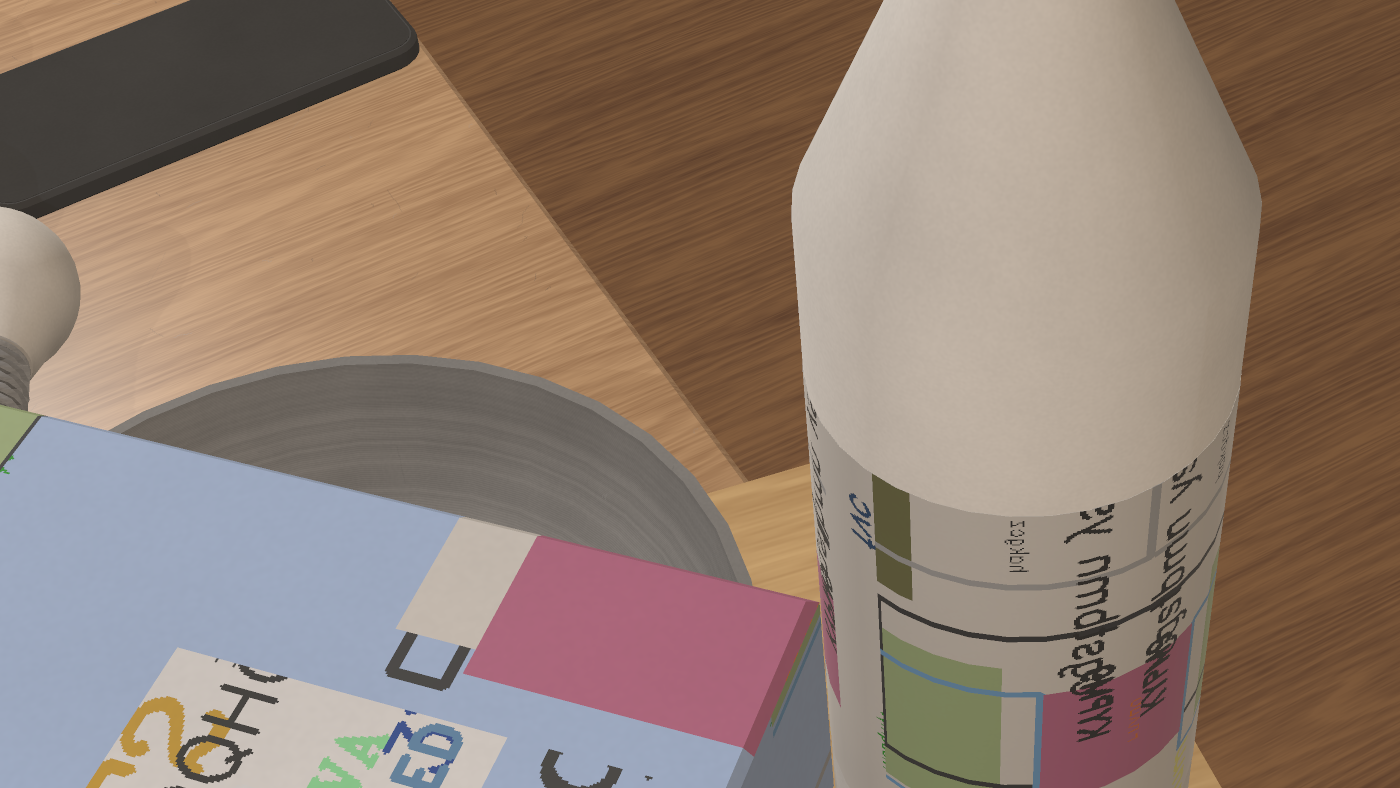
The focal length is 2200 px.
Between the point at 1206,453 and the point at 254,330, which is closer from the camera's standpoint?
the point at 1206,453

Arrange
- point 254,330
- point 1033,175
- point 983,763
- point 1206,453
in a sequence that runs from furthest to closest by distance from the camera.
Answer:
point 254,330 > point 983,763 > point 1206,453 > point 1033,175

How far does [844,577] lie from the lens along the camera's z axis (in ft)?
1.317

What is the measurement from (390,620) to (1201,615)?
0.265m

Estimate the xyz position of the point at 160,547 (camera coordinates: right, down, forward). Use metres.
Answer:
(-0.044, 0.012, 0.179)

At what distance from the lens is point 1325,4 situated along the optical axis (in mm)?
2050

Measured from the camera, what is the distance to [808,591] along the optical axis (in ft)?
1.785

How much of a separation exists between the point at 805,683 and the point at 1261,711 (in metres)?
1.412

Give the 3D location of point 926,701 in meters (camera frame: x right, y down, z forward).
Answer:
(0.042, 0.057, 0.406)

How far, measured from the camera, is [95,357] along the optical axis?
24.74 inches

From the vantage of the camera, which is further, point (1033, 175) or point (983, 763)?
point (983, 763)

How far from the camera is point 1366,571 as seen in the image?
5.223 ft

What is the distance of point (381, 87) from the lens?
0.704 m

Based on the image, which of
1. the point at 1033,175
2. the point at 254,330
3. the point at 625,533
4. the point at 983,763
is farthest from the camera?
the point at 254,330

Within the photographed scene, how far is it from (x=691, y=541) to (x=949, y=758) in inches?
4.30

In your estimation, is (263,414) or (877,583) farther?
(263,414)

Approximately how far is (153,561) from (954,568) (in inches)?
8.47

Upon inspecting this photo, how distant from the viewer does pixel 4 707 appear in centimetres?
16.9

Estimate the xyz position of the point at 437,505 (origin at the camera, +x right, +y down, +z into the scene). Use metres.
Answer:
(-0.065, 0.028, 0.548)

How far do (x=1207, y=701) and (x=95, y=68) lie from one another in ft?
3.387

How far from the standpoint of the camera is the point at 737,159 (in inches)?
77.57

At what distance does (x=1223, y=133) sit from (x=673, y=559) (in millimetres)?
208

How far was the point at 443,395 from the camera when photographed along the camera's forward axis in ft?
1.778
